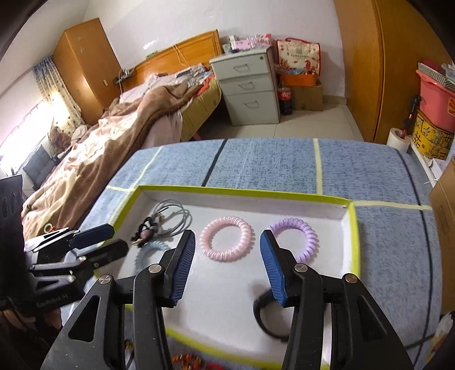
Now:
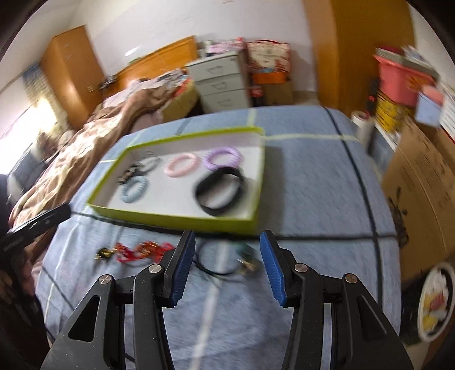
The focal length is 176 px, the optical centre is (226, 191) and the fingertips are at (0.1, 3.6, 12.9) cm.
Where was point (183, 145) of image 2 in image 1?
[226, 200]
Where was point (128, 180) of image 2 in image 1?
[144, 245]
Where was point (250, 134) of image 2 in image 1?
[329, 205]
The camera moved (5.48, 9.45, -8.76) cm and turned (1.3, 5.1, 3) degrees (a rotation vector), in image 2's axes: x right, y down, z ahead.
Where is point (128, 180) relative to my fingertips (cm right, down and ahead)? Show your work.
Match in image 1: (144, 245)
Lens distortion: too large to triangulate
Depth ~ 27.2 cm
Right of the camera ~ -17.0 cm
Down from the camera ~ -1.9 cm
Offset = (right, down, depth) - fingertips = (-17.0, -1.9, 27.2) - (0.1, 3.6, 12.9) = (-17.1, -5.5, 14.3) cm
Is that point where the fingertips would close? no
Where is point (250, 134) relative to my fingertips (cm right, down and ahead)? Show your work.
Match in image 1: (329, 205)
Lens distortion: large, but it mostly cancels out here
Corrected for the turn = (329, 205) rotated by (-1.3, -5.1, -3) degrees = (310, 204)
Shift in y = 204 - 134 = 70 px
Pixels from centre = 204 - 191 = 13 px
Depth = (focal length * move down - pixels from centre * move ahead) / shift = (176 * 9.45 - 13 * (-8.76)) / 70 = (1663.2 - (-113.88)) / 70 = 1777.08 / 70 = 25.4 cm
Right of the camera ~ 3.6 cm
Down from the camera ~ -8.6 cm
Offset = (right, down, depth) - fingertips = (3.6, -8.6, 25.4) - (0.1, 3.6, 12.9) = (3.5, -12.2, 12.5) cm
Is that point where the fingertips would close? no
